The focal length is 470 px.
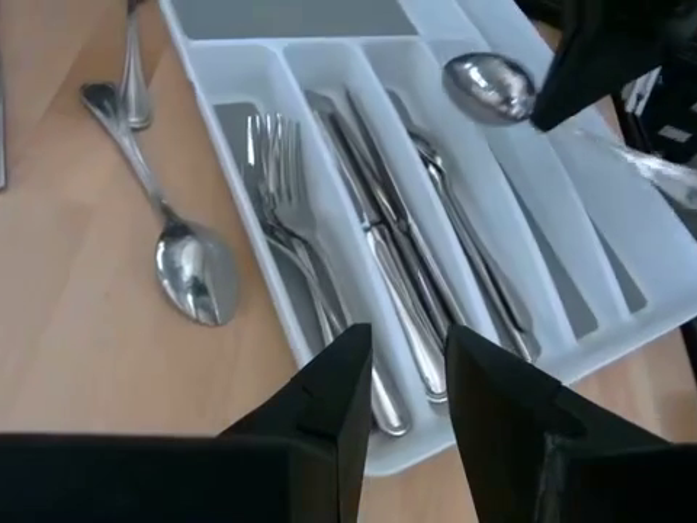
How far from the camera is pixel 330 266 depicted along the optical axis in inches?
10.72

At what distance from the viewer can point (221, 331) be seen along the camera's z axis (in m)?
0.250

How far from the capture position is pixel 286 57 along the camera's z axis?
31.1 centimetres

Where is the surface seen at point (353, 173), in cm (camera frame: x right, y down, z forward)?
(0.4, -5.8, 31.3)

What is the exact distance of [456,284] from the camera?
11.27 inches

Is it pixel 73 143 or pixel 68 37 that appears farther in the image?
pixel 68 37

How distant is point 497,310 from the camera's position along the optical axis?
0.300 m

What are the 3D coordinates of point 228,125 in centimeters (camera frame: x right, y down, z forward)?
(-7.9, -8.9, 31.1)

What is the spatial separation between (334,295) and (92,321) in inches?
4.88

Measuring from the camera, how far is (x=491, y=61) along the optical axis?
0.286 metres

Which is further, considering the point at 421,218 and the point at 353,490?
the point at 421,218

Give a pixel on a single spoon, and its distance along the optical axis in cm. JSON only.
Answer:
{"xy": [182, 253], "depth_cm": 25.8}

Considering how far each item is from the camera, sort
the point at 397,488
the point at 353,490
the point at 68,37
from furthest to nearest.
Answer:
the point at 68,37 → the point at 397,488 → the point at 353,490

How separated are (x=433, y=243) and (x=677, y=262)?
0.193 m

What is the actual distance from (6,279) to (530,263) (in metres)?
0.301

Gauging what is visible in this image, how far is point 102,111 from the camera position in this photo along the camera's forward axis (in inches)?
11.43

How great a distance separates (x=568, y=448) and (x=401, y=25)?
0.441 metres

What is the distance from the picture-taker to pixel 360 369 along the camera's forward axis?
80 mm
